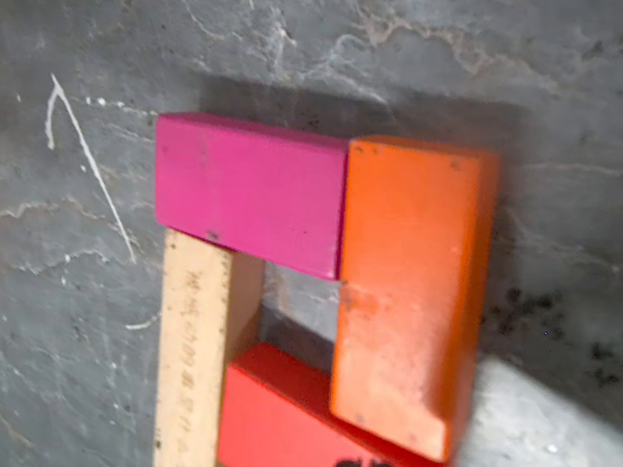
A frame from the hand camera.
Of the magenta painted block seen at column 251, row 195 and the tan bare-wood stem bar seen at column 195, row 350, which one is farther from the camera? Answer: the tan bare-wood stem bar
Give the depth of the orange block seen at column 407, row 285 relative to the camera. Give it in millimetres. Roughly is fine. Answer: 107 millimetres
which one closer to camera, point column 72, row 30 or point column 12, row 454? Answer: point column 72, row 30
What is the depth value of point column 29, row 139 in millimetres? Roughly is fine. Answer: 209 millimetres
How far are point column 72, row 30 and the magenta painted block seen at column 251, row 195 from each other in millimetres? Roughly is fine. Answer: 102 millimetres
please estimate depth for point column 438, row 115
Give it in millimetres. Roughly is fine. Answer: 111 millimetres
